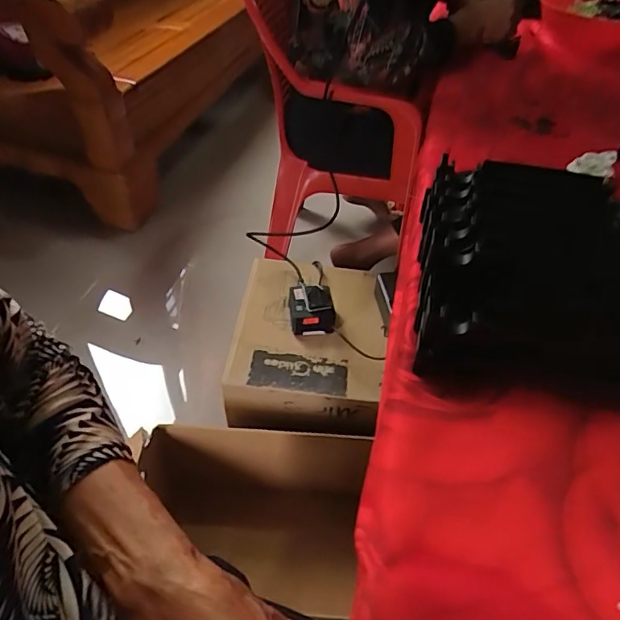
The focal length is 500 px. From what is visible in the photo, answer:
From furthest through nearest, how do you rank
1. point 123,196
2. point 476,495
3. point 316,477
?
point 123,196 → point 316,477 → point 476,495

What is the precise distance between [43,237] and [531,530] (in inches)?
57.71

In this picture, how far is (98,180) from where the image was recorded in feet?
4.033

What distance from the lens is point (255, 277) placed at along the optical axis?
952 mm

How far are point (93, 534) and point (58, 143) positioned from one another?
1.184 meters

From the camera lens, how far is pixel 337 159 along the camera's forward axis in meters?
0.975

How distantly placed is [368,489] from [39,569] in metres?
0.220

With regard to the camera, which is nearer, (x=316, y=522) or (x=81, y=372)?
(x=81, y=372)

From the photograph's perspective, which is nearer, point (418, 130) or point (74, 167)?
point (418, 130)

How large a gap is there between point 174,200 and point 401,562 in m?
1.691

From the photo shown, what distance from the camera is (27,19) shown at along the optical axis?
97.3 centimetres

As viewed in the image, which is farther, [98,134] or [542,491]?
[98,134]

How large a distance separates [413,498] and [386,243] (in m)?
0.795

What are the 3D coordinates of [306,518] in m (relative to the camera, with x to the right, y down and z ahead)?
(-0.006, 0.348, 0.838)

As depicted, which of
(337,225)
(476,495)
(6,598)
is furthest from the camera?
(337,225)

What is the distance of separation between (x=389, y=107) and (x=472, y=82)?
0.805ft

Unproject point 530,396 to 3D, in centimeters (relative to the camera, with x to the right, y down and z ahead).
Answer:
(17.9, 7.0, 40.7)

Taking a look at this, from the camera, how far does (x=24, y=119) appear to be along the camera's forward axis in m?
1.244

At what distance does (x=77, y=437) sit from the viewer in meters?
0.328

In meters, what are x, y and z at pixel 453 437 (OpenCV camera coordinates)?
(0.110, 0.098, 0.385)

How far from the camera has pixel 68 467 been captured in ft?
1.047

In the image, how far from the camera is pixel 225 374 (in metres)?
0.799

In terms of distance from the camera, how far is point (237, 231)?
161.3cm
